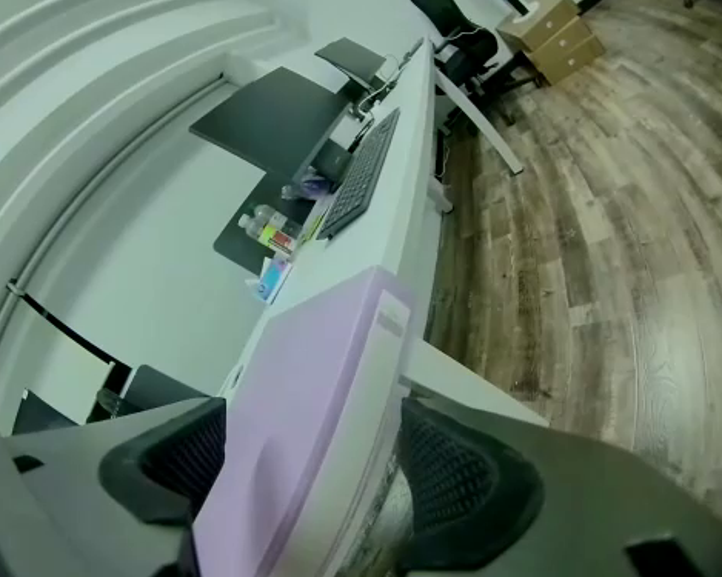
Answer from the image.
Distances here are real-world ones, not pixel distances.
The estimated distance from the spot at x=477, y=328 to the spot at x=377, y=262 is 85.9 centimetres.
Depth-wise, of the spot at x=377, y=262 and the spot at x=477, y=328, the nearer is the spot at x=377, y=262.
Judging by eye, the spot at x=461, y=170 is 154.7 centimetres from the camera.
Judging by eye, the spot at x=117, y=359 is 55.6 centimetres from the camera.
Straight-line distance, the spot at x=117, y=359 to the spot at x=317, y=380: 99.9 centimetres.
